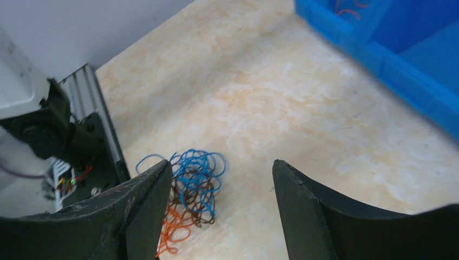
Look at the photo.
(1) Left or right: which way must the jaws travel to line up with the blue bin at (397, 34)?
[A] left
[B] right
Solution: B
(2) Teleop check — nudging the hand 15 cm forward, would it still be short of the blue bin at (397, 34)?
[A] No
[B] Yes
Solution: B
